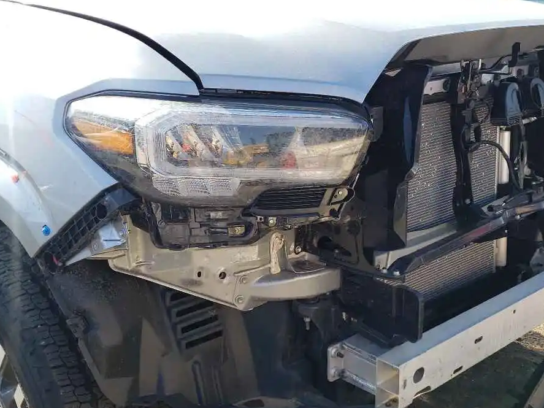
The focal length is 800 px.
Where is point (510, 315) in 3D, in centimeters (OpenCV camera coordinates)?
(70, 33, 229)

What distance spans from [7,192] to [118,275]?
0.33 m

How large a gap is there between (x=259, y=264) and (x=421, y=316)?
0.44m

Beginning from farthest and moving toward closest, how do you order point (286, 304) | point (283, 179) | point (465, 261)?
1. point (465, 261)
2. point (286, 304)
3. point (283, 179)

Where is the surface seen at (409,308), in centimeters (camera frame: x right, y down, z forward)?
(35, 27, 201)

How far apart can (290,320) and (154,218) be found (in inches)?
21.7

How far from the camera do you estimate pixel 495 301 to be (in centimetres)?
231

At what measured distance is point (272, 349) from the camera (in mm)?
2136

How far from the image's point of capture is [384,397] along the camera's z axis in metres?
1.98

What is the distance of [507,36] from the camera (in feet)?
7.00

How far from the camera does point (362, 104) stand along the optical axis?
1.84m

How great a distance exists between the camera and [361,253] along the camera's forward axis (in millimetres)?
2048

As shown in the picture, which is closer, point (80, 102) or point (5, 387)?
point (80, 102)

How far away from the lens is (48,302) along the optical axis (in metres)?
2.09

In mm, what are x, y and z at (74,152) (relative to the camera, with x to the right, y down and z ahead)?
(-435, -112, 1835)

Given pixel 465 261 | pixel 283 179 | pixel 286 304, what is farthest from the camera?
pixel 465 261

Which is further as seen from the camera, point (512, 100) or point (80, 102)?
point (512, 100)

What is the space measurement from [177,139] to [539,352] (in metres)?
2.41

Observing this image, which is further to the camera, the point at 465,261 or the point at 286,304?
the point at 465,261

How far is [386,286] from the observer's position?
2.02 m

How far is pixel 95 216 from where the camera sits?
1796mm

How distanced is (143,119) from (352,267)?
2.20 feet

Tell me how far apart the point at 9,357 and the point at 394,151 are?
1117 mm
